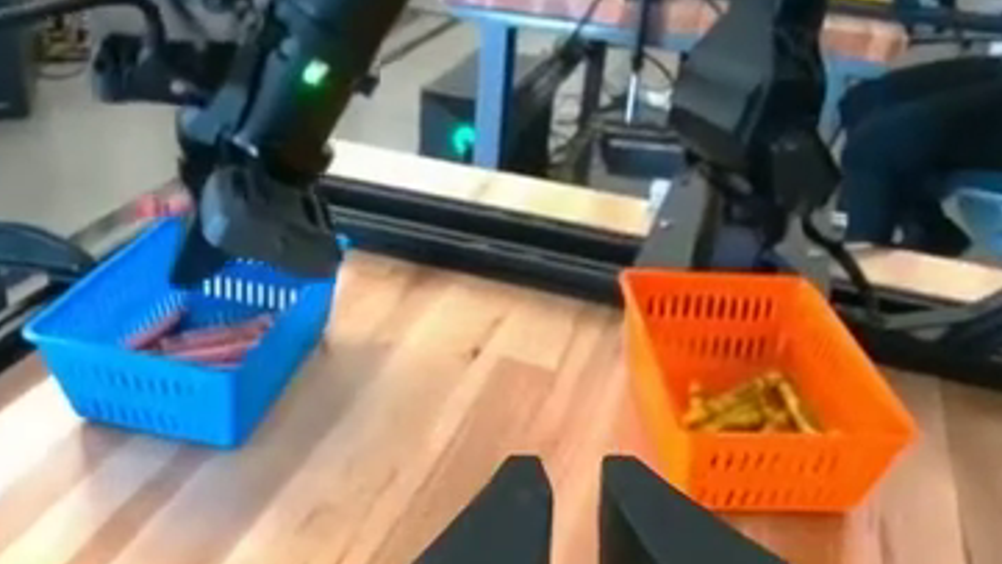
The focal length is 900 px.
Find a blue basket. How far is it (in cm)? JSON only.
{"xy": [148, 393], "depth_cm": 42.6}
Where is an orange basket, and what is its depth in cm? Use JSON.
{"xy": [723, 326], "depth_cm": 52.1}
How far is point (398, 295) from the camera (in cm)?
58.7
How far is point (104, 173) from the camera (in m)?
2.822
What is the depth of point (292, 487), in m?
0.427
